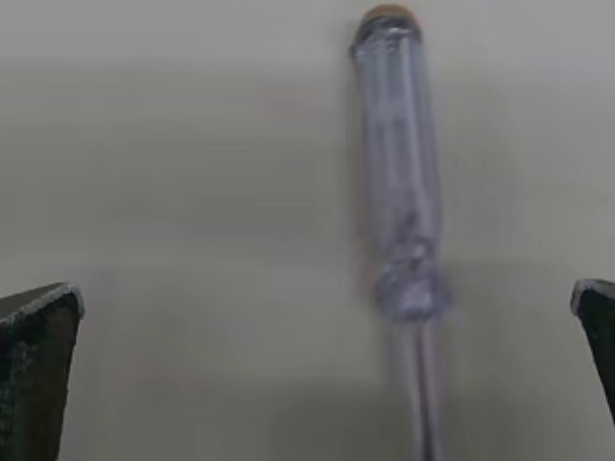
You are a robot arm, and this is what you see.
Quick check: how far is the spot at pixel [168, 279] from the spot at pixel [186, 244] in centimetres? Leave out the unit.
0.7

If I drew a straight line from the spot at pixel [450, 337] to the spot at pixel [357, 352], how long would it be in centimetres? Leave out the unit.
1.5

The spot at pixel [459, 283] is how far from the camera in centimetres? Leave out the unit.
11.9

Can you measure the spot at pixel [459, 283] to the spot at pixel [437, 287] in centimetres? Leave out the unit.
0.4

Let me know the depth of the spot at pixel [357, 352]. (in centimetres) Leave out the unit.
11.6

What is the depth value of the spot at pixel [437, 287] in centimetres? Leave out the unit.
11.9

